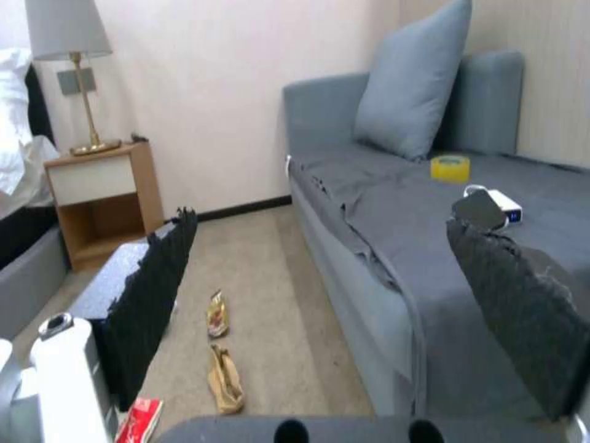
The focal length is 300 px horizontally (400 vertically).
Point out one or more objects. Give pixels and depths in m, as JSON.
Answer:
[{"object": "nightstand", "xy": [101, 197], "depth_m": 1.496}]

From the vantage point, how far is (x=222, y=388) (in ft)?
2.575

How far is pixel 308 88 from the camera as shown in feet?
5.671

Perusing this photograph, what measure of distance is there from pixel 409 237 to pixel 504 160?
637 mm

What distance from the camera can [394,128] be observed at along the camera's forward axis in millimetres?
1281

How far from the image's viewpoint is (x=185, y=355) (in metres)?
0.968

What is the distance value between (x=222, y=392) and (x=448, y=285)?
585 mm

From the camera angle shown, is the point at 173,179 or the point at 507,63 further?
the point at 173,179

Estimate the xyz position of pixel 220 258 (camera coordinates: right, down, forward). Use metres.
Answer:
(-0.378, 0.133, 1.512)

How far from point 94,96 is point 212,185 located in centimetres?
75.1

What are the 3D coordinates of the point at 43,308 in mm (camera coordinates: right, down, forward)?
(-1090, 277, 1286)

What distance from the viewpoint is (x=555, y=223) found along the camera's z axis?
2.151ft

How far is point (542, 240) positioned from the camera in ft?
1.979

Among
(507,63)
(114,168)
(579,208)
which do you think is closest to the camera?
(579,208)

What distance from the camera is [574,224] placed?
636mm

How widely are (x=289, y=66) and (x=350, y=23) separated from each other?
0.416m

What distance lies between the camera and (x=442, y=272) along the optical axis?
55.3 cm

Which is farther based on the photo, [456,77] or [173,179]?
[173,179]
